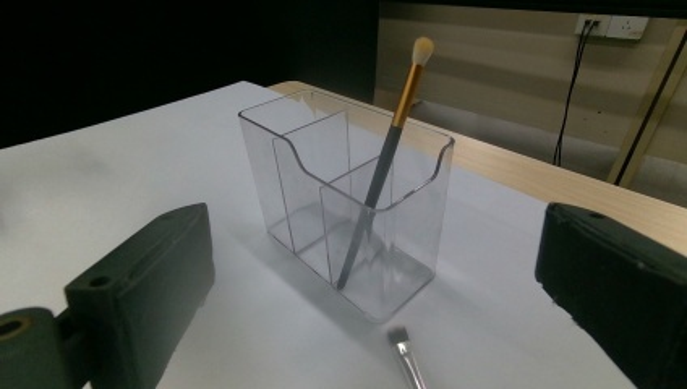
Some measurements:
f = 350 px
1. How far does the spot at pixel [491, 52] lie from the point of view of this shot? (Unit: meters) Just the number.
1.32
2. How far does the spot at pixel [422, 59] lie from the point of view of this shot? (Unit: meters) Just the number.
0.19
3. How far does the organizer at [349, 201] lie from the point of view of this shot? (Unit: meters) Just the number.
0.17
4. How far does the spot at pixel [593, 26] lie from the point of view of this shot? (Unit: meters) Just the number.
1.05
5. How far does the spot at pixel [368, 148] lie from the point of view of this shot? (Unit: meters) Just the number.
0.24
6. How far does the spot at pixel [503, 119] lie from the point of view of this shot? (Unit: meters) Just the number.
1.40
